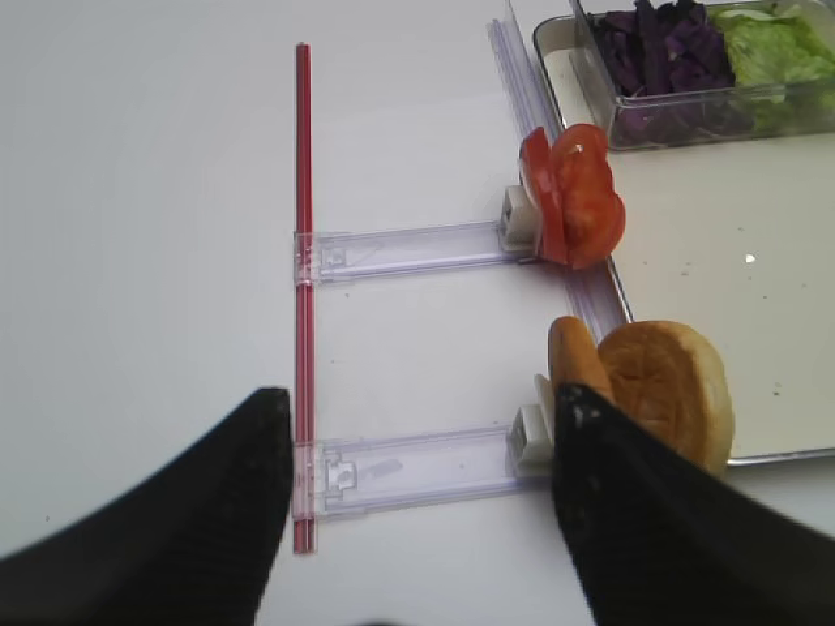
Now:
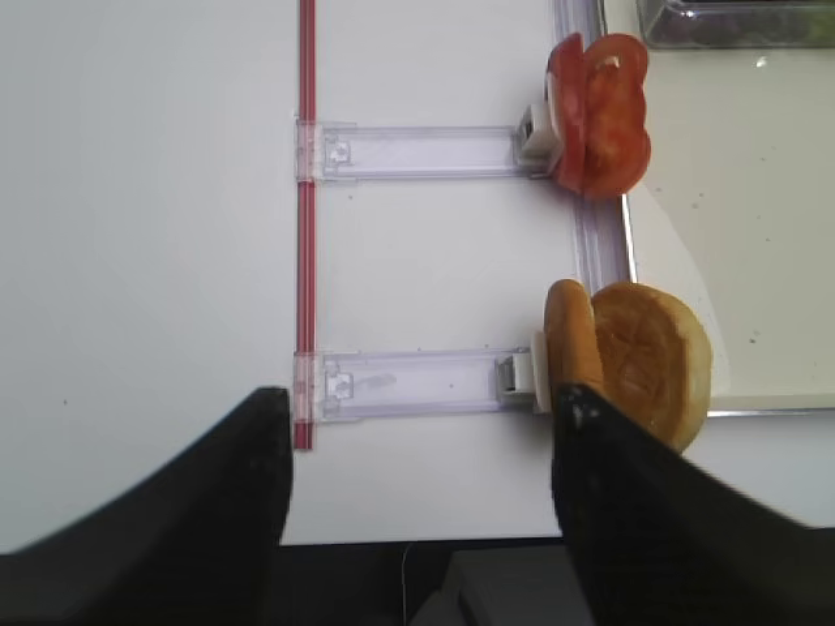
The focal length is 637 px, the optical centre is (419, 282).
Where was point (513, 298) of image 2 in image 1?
[517, 372]
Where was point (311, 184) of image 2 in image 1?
[308, 287]
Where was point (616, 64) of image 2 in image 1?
[579, 149]
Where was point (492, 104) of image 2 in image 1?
[475, 207]
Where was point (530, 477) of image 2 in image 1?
[562, 563]
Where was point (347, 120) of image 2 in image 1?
[342, 231]
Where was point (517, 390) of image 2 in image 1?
[528, 443]
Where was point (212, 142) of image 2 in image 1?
[215, 260]
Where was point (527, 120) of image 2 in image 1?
[507, 206]
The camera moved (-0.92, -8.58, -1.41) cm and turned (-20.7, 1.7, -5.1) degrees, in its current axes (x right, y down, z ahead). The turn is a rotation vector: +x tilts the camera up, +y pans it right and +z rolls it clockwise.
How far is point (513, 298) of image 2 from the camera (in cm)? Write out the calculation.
Same point in image 1: (517, 372)
Lens distortion: small
With the camera's turn undone = (517, 372) rotated by (20.7, -1.7, 5.1) degrees = (501, 147)
Shift in y = 147 - 298 = -151 px
Pixels from centre = 147 - 282 = -135 px
Depth = (focal length · move down - pixels from centre · move ahead) / shift = (637 · (-8.58) - (-135) · (-1.41)) / (-151) = (-5465.46 - 190.35) / (-151) = -5655.81 / (-151) = 37.5 cm
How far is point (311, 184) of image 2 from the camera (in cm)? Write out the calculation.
Same point in image 1: (308, 287)
Lens distortion: small
With the camera's turn undone = (308, 287) rotated by (20.7, -1.7, 5.1) degrees = (291, 35)
Shift in y = 35 - 184 = -149 px
Pixels from centre = 35 - 282 = -247 px
Depth = (focal length · move down - pixels from centre · move ahead) / shift = (637 · (-8.58) - (-247) · (-1.41)) / (-149) = (-5465.46 - 348.27) / (-149) = -5813.73 / (-149) = 39.0 cm
